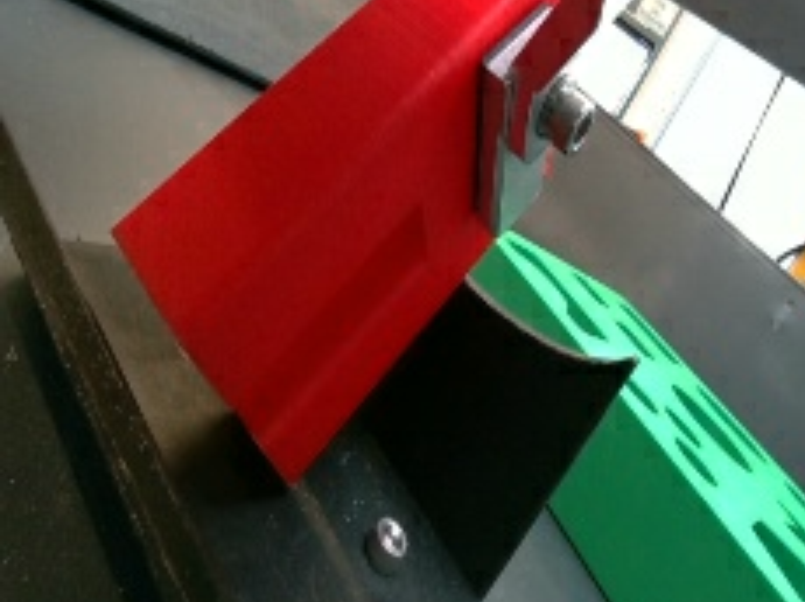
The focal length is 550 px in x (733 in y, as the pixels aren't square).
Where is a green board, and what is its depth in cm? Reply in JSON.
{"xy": [740, 593], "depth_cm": 18.7}
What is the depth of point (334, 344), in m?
0.121
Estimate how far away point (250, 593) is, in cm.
11.1
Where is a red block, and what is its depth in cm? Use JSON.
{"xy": [299, 250], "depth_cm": 9.9}
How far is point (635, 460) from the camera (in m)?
0.216
